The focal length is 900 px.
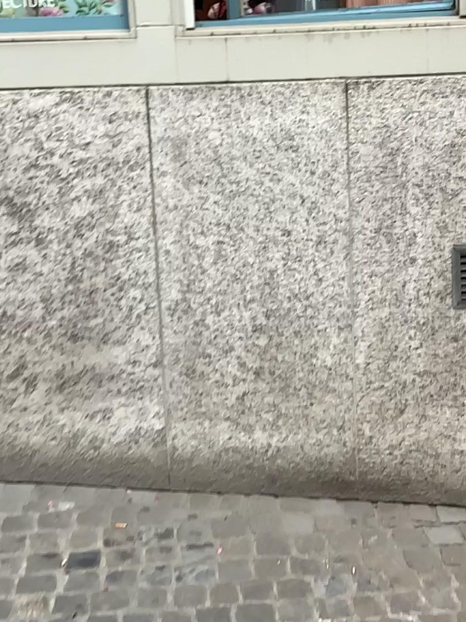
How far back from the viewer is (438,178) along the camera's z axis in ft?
8.99

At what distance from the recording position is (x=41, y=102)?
2828 millimetres

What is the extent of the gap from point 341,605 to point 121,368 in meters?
1.04

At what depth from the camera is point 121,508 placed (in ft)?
9.69

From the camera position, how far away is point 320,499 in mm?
3043

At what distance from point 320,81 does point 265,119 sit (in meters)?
0.21

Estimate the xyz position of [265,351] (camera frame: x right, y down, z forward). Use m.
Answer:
(0.11, 0.13, 2.95)

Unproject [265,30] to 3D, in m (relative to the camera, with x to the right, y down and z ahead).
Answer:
(0.10, -0.87, 2.72)

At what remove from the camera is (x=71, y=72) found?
2.81 metres

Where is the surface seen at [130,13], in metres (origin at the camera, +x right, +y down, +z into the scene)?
(-0.33, -0.96, 2.85)

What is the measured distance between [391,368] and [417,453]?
0.30 metres

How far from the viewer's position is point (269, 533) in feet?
9.22

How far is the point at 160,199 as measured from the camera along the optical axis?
113 inches

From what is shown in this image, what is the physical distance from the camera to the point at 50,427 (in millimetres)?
3090

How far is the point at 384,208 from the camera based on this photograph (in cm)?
278

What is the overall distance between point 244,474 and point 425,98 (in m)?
1.36
